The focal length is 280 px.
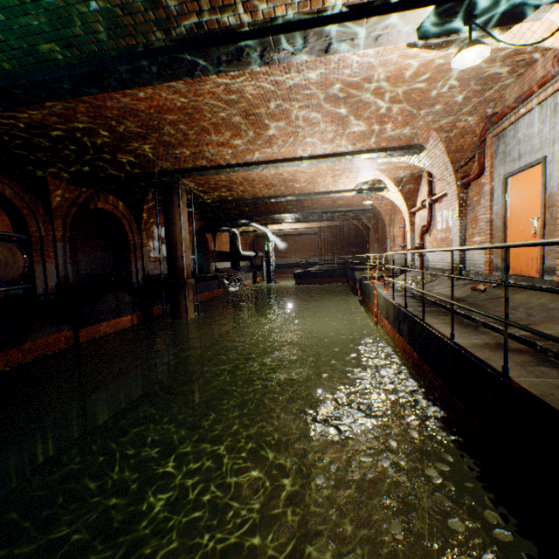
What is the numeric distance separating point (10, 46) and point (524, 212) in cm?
920

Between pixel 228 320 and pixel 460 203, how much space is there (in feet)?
60.5

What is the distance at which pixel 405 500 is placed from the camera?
6.28m

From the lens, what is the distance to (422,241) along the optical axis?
11.7 metres

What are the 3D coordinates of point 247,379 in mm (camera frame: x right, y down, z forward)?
(-1740, 5459, 15258)

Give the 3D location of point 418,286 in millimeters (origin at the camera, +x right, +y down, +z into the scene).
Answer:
(4774, 224, 9578)

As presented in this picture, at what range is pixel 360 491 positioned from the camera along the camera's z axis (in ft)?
23.7

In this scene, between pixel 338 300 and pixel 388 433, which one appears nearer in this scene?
pixel 388 433

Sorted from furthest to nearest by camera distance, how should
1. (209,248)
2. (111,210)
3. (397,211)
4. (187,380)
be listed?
1. (209,248)
2. (397,211)
3. (111,210)
4. (187,380)

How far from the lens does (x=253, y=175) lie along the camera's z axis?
11.6 meters

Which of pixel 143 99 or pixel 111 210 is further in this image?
pixel 111 210

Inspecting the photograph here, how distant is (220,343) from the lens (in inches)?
780

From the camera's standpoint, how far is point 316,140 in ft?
26.1

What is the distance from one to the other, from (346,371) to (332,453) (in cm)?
609

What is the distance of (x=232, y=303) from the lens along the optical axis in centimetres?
2397

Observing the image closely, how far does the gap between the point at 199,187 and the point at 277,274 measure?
24.9m

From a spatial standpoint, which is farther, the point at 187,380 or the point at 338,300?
the point at 338,300

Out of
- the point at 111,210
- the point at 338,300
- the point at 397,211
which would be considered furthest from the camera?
the point at 338,300

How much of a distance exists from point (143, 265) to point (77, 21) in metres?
13.1

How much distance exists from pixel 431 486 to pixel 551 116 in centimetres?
684

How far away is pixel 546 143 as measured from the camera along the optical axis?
4.96 metres

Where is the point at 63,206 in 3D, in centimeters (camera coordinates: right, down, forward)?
(-818, -276, 1057)

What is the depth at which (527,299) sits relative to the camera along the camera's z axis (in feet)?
16.7
